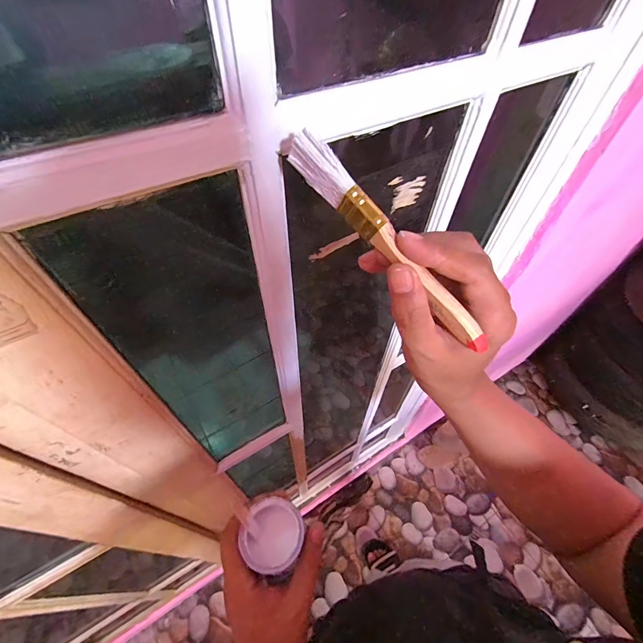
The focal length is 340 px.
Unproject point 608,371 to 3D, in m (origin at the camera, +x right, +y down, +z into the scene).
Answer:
(1.288, 0.225, 1.511)

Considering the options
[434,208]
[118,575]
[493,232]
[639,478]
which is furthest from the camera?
[639,478]

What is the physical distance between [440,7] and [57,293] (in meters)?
0.297

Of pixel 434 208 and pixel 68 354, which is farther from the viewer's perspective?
pixel 434 208

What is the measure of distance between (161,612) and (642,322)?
1.975 metres

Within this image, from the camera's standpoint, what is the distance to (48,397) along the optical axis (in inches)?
9.70

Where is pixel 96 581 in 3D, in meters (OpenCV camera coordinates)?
(-0.787, 0.911, 1.179)

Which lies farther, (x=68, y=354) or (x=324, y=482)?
(x=324, y=482)

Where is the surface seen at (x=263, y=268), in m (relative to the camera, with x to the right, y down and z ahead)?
(-0.048, -0.044, 0.279)

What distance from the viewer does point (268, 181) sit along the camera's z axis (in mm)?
219

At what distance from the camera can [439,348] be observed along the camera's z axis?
22.0 cm

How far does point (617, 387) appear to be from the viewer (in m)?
1.530

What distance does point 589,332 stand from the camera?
4.813 feet

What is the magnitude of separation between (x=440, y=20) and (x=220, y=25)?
0.502 ft

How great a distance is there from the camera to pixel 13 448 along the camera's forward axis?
0.872ft

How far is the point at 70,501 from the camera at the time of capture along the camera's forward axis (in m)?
0.351

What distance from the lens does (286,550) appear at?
0.965ft

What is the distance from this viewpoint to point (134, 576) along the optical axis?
126.0 cm

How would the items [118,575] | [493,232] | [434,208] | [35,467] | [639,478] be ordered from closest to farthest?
1. [35,467]
2. [434,208]
3. [493,232]
4. [118,575]
5. [639,478]

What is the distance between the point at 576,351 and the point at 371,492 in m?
1.141

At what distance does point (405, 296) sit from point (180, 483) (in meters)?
0.446

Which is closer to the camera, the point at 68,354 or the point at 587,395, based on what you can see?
the point at 68,354

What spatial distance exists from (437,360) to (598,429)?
1965 millimetres
